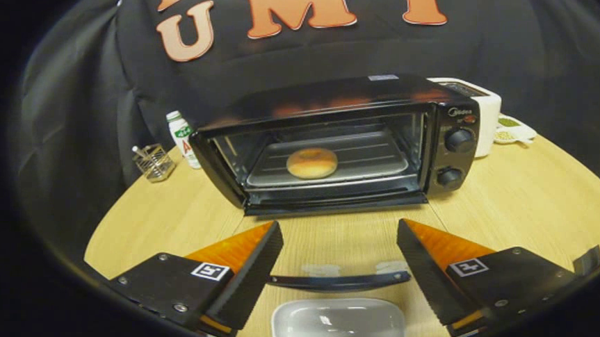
I want to know how far the pale packet at column 513, row 130 is from the round golden bun at column 311, row 162. [cm] Answer in JSON.
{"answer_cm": 54.9}
distance from camera to the round golden bun at column 311, row 162 in cm? Answer in JSON.
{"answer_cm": 33.8}
I want to know how far the tray at column 374, row 155 is from the camera. [cm] Answer in JSON.
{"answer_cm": 35.0}
How far away from the viewer does the green label at column 182, row 134 sit in cm? Answer in JSON.
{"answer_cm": 56.9}
